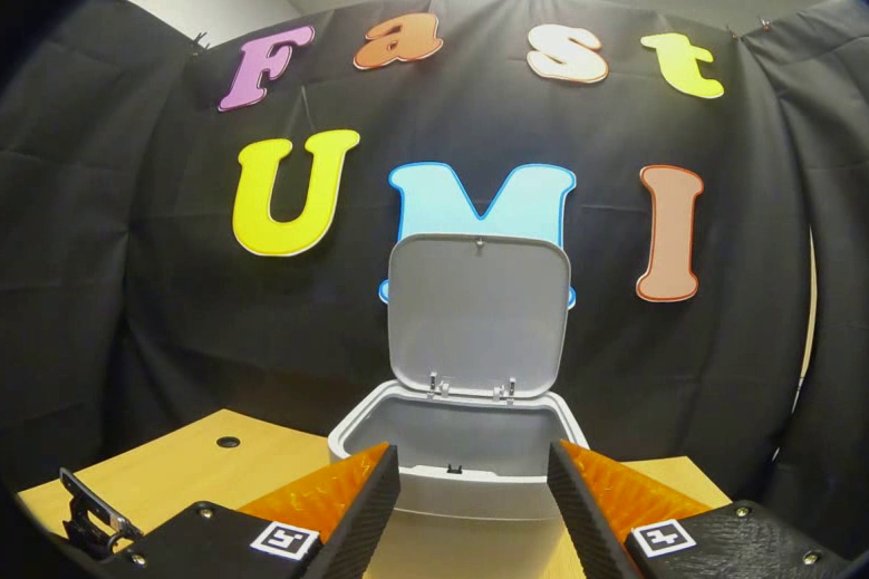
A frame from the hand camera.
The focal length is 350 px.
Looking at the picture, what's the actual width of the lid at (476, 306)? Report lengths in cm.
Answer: 19.3 cm
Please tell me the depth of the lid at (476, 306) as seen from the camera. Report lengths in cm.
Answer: 37.4 cm
